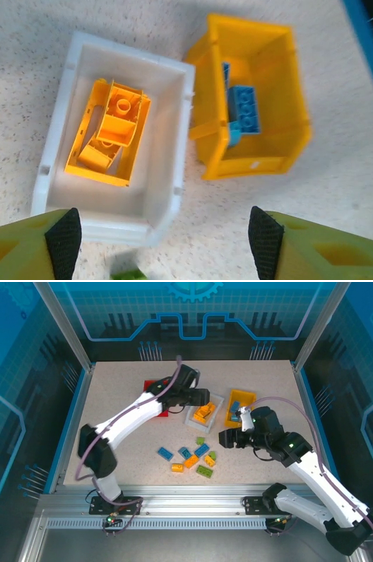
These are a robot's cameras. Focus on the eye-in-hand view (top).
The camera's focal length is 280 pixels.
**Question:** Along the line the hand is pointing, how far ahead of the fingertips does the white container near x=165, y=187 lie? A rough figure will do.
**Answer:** 13 cm.

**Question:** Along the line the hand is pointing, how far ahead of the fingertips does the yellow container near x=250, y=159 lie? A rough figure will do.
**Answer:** 20 cm.

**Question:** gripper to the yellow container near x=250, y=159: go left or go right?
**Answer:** Right.

